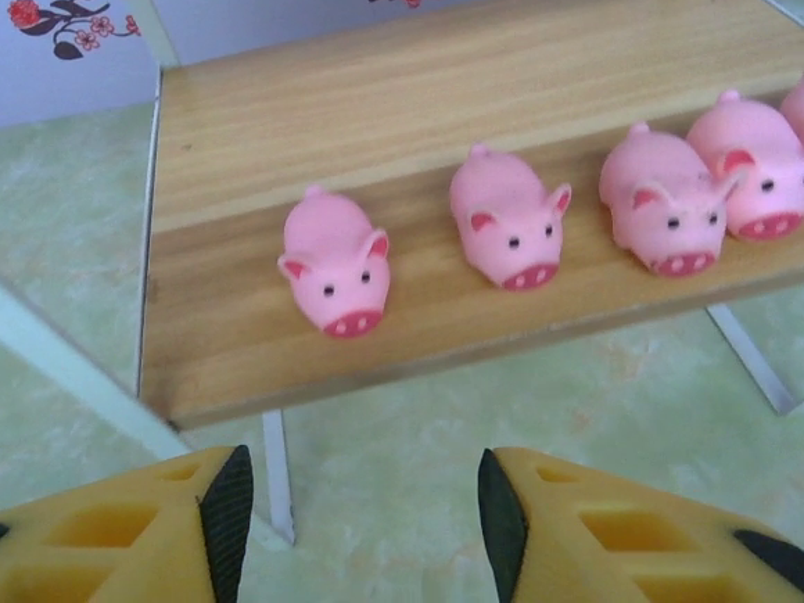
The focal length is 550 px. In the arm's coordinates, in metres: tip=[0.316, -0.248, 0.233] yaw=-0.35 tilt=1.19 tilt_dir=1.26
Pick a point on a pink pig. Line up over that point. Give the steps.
Pink pig: pixel (334, 262)
Spot straight below the gripper: (387, 523)
Gap right in the picture ≈ -0.013 m
Gap up in the picture ≈ 0.064 m
Picture right, in the arm's axes = (cos(yaw), sin(yaw)) = (cos(-0.35), sin(-0.35)) = (0.939, -0.343)
Picture up, in the arm's axes = (-sin(yaw), cos(yaw)) = (0.343, 0.939)
Move = gap right · picture right + gap up · picture up = -0.013 · (0.939, -0.343) + 0.064 · (0.343, 0.939) = (0.010, 0.065) m
Target = tip + move = (0.316, -0.248) + (0.010, 0.065) = (0.326, -0.183) m
Distance to move = √(0.010² + 0.065²) = 0.066 m
Lined up to begin with (within 0.02 m)? 0.066 ≥ 0.02, so no
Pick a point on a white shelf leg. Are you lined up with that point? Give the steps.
White shelf leg: pixel (781, 398)
Spot straight below the gripper: (387, 523)
Gap right in the picture ≈ 0.209 m
Gap up in the picture ≈ 0.099 m
Picture right, in the arm's axes = (cos(yaw), sin(yaw)) = (cos(-0.35), sin(-0.35)) = (0.939, -0.343)
Picture up, in the arm's axes = (-sin(yaw), cos(yaw)) = (0.343, 0.939)
Move = gap right · picture right + gap up · picture up = 0.209 · (0.939, -0.343) + 0.099 · (0.343, 0.939) = (0.230, 0.021) m
Target = tip + move = (0.316, -0.248) + (0.230, 0.021) = (0.546, -0.227) m
Distance to move = √(0.230² + 0.021²) = 0.231 m
Lined up (within 0.02 m)? 0.231 ≥ 0.02, so no
